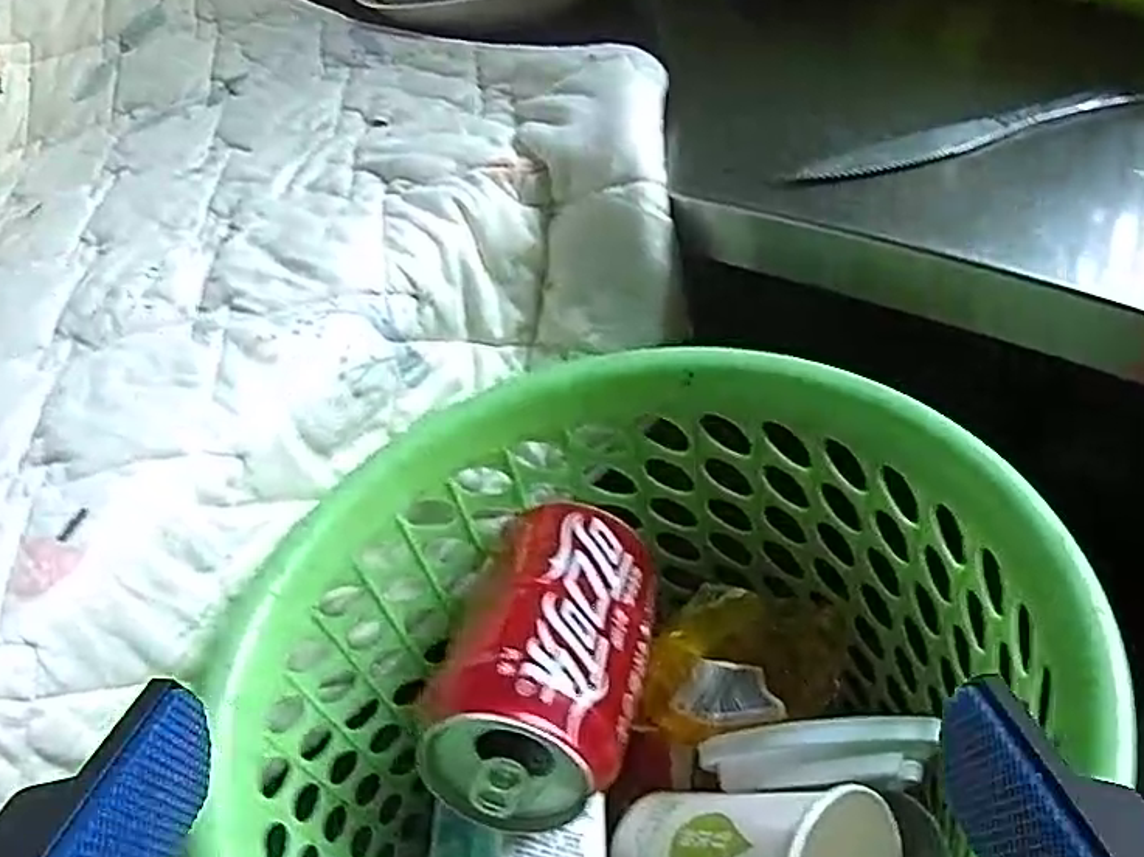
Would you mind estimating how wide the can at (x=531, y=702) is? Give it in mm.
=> approx. 60 mm
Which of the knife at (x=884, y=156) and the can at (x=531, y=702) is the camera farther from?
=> the knife
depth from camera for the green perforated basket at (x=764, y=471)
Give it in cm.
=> approx. 35 cm
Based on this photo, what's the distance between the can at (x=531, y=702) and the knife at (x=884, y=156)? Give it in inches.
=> approx. 10 in
